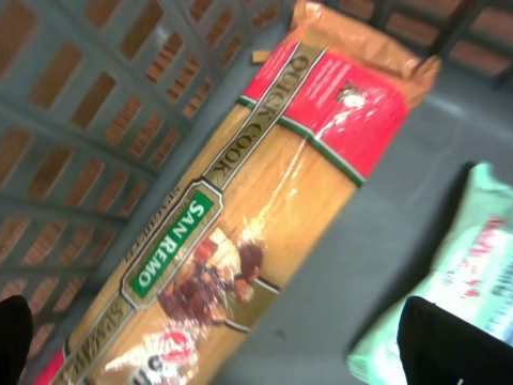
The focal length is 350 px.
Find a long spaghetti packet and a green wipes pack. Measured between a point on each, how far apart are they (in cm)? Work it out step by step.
Long spaghetti packet: pixel (288, 158), depth ≈ 18.6 cm
Green wipes pack: pixel (487, 281), depth ≈ 16.1 cm
Difference across the image ≈ 10.7 cm
Depth difference = 18.6 - 16.1 = 2.5 cm
Straight-line distance = √(difference across the image² + depth difference²) = √(10.7² + 2.5²) = 11.0 cm
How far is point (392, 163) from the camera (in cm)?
20.3
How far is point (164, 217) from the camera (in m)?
0.20
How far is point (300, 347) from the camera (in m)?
0.20
